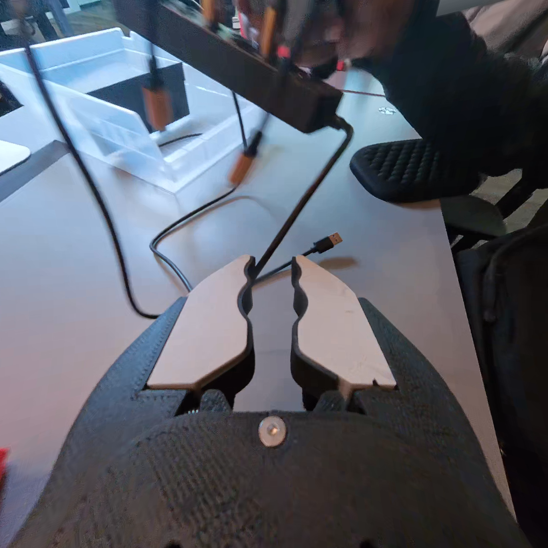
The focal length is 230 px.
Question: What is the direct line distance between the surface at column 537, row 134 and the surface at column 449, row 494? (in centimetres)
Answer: 45.7 cm

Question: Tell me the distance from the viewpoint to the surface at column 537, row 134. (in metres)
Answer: 0.297 m

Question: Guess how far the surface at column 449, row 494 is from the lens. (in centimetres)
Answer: 4.2 cm

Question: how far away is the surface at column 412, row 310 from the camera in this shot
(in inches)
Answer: 8.9 in

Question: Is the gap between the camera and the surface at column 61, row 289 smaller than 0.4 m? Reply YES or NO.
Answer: YES

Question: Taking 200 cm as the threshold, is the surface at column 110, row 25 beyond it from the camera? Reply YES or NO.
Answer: YES

